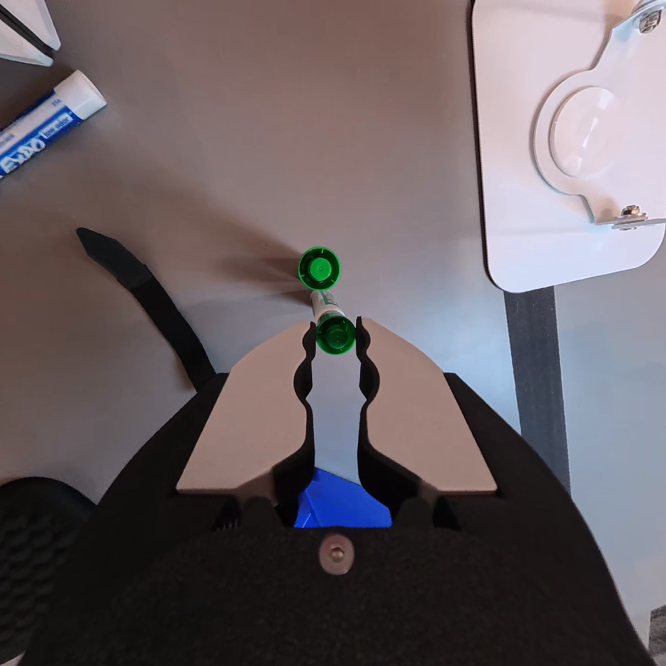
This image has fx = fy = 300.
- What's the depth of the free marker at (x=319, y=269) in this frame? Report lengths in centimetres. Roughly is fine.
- It's roughly 13 cm from the lens.
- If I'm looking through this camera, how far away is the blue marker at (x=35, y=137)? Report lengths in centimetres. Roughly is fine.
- The depth is 19 cm.
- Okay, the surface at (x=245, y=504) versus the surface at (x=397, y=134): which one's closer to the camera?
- The surface at (x=245, y=504) is in front.
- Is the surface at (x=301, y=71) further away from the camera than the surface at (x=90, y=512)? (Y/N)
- N.
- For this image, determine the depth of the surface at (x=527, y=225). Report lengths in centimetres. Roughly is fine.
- The camera is 25 cm from the surface at (x=527, y=225).
